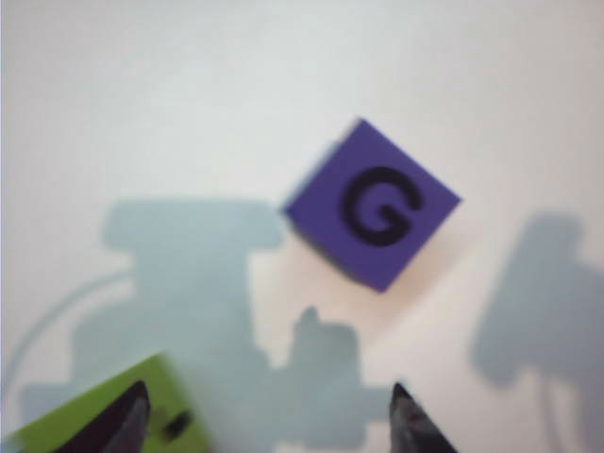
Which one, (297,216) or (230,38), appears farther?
(230,38)

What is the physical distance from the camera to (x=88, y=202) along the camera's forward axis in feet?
0.66

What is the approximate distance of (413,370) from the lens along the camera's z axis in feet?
0.67

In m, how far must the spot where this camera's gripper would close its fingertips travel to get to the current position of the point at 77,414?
0.10

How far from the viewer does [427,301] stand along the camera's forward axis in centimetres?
20.3

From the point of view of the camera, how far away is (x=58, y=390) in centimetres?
20.3

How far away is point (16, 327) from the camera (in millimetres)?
203

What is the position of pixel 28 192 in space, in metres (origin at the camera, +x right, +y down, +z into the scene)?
(-0.132, -0.017, 0.202)

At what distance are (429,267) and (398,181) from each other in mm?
67

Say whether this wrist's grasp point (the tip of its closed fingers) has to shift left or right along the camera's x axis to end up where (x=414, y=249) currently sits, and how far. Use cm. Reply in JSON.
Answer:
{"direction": "right", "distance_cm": 4.6}

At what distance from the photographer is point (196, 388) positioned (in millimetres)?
203

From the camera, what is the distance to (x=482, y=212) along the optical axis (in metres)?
0.20

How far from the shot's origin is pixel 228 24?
0.20 meters

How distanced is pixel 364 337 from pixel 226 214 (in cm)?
8.7

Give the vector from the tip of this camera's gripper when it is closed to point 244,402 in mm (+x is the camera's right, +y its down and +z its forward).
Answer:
(-21, 45, 108)

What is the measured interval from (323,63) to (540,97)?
0.10 m

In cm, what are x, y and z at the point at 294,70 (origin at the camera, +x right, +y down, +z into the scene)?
(-0.7, -7.4, 20.2)

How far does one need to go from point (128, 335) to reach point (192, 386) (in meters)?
0.04

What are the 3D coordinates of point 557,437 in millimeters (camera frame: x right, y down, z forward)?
(116, 99, 202)

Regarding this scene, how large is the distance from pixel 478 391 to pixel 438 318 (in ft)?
0.13

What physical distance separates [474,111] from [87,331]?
0.21 meters

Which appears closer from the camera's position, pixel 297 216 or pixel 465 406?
pixel 297 216

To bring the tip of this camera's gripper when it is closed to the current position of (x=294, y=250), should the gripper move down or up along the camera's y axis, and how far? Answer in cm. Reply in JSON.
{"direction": "up", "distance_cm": 2.7}

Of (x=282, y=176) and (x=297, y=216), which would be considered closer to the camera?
(x=297, y=216)

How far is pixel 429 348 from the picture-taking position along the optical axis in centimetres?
20.3
